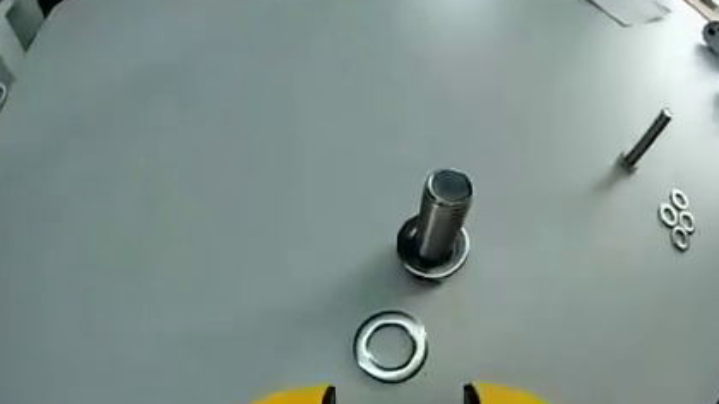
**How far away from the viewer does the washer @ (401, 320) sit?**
approximately 7.0 inches

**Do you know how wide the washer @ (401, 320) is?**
approximately 1.4 inches

